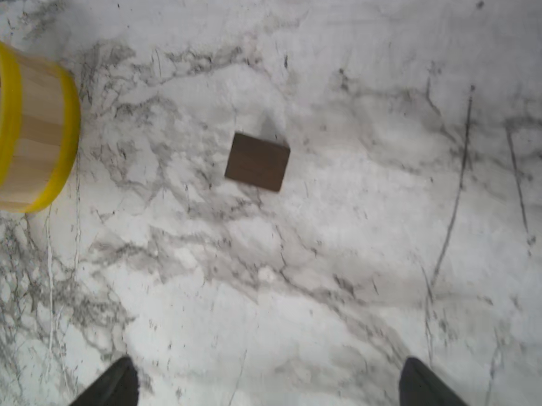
Operator: If the photo were rotated 90 degrees counterclockwise, would the yellow cylinder located at (x=19, y=179) appear above or below the dark brown block located at (x=259, y=159)?
Robot: below
Operator: Would it be a mistake to say the yellow cylinder located at (x=19, y=179) is farther from the camera than the dark brown block located at (x=259, y=159)?
Robot: no
Operator: If you stood behind the lens, would the dark brown block located at (x=259, y=159) be on your right compared to the yellow cylinder located at (x=19, y=179)?
Robot: yes
